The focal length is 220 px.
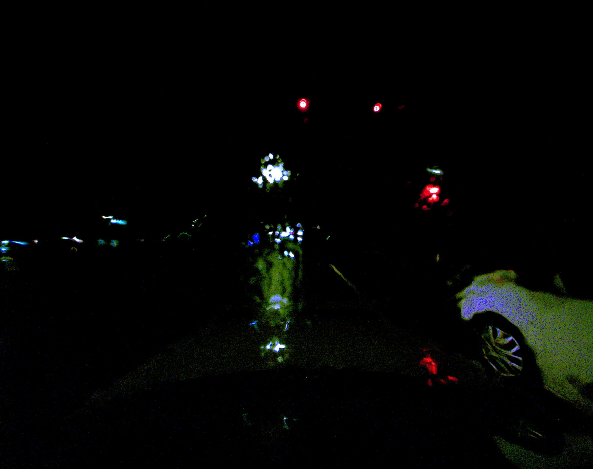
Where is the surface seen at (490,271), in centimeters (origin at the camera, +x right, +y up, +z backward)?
(210, -42, -245)

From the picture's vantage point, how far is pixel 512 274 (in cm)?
218

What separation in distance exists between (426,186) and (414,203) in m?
10.2

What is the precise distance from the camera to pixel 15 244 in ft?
107

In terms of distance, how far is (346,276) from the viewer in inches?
306

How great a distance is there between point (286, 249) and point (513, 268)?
1045 inches

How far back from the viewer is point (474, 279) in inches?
97.1

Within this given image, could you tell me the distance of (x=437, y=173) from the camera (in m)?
8.65

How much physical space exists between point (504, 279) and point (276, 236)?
2672cm

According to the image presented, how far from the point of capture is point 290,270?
30.3ft

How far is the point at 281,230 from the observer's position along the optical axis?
28.6 meters

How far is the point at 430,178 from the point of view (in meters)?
9.22

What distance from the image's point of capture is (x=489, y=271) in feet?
7.88

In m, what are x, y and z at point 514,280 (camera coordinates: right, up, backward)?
(2.08, -0.46, -2.16)

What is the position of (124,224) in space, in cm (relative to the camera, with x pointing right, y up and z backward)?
(-1481, 69, -1867)
